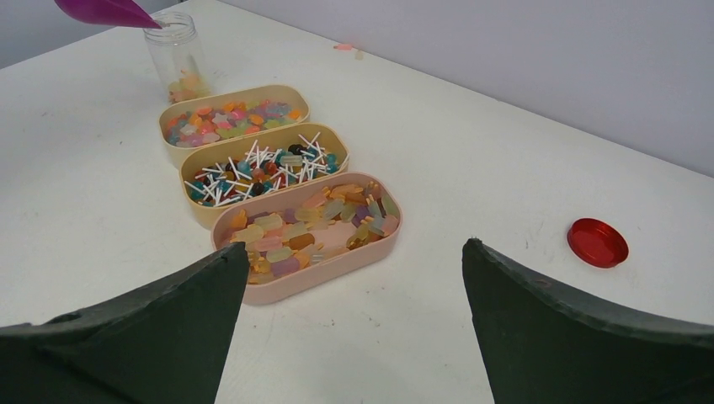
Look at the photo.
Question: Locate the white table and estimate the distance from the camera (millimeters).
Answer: (x=471, y=168), 505 mm

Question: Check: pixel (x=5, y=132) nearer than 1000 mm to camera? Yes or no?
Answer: Yes.

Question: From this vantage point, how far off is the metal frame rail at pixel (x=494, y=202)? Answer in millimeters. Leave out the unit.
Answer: Not visible.

